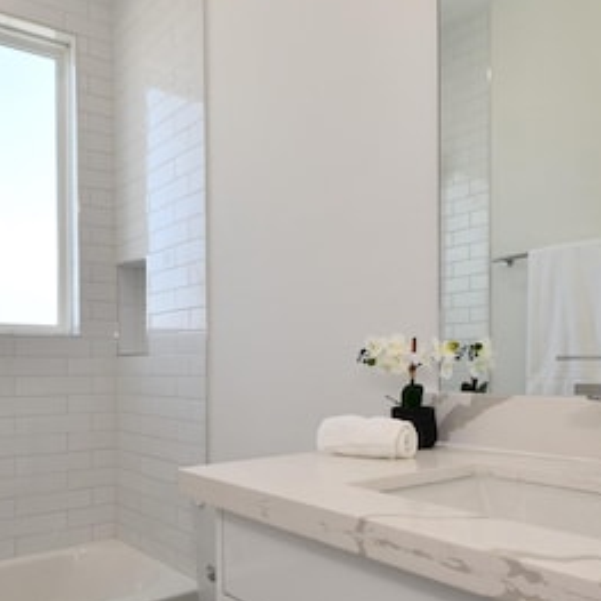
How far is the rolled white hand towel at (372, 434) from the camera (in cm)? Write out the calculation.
Opposite edges: (316, 435), (417, 440)
Physical size ≈ 19.9 cm
Apparent size = sqrt((417 - 316)^2 + (440 - 435)^2) = 101 px
Focal length ≈ 640 px
Depth = focal length * physical size / apparent size = 640 * 19.9 / 101 = 126.1 cm
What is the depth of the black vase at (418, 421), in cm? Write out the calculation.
Opposite edges: (391, 415), (436, 415)
Physical size ≈ 9.8 cm
Apparent size = 436 - 391 = 45 px
Depth = focal length * physical size / apparent size = 640 * 9.8 / 45 = 139.4 cm
